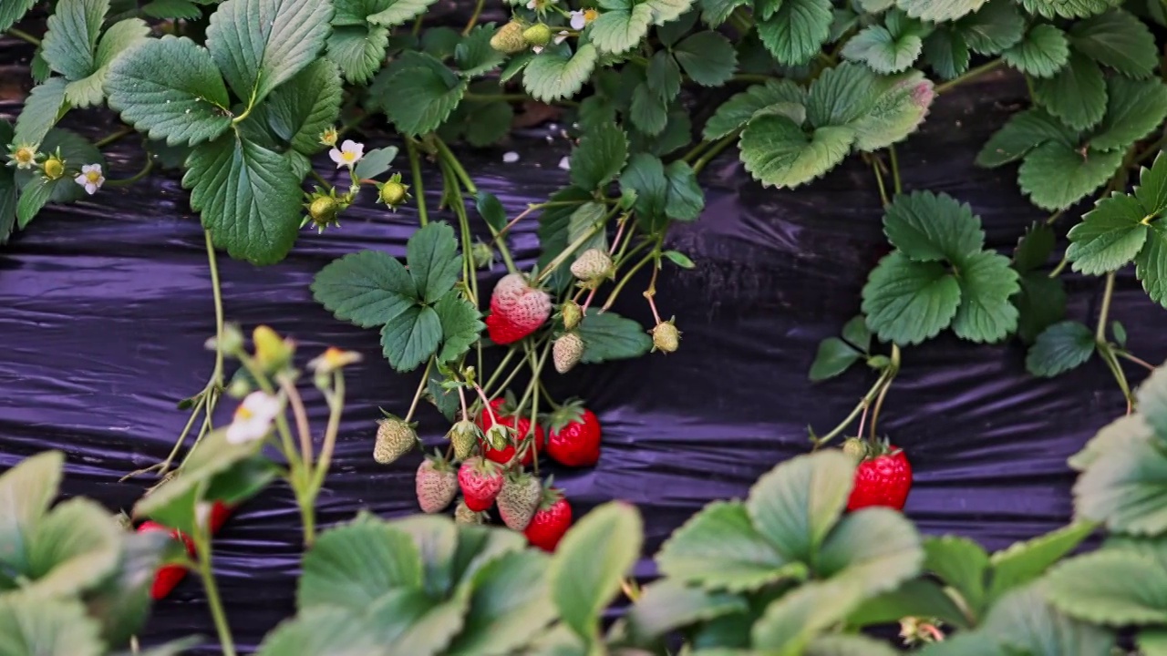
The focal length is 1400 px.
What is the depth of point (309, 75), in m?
0.809
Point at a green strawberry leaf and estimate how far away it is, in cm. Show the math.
Position in the image: (724, 552)
Opposite edges: (664, 543), (805, 568)
Size in pixels = √((805 − 664)² + (568 − 543)²) = 143 px
Physical size ≈ 5.5 cm
Depth = focal length × physical size / size in pixels = 1400 × 5.5 / 143 = 53.8 cm
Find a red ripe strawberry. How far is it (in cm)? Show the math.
Position in the image: (516, 310)
Opposite edges: (496, 343), (530, 286)
Size in pixels = √((530 − 496)² + (343 − 286)²) = 66 px
Physical size ≈ 3.8 cm
Depth = focal length × physical size / size in pixels = 1400 × 3.8 / 66 = 80.6 cm
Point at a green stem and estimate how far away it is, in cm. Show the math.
Position in the image: (417, 181)
Opposite edges: (409, 139), (425, 223)
Size in pixels = √((425 − 409)² + (223 − 139)²) = 86 px
Physical size ≈ 5.4 cm
Depth = focal length × physical size / size in pixels = 1400 × 5.4 / 86 = 87.9 cm
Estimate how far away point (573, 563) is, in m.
0.514
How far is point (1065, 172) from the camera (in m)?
0.836
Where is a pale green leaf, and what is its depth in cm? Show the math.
Position in the image: (594, 564)
Opposite edges: (566, 623), (622, 503)
Size in pixels = √((622 − 566)² + (623 − 503)²) = 132 px
Physical size ≈ 4.9 cm
Depth = focal length × physical size / size in pixels = 1400 × 4.9 / 132 = 52.0 cm
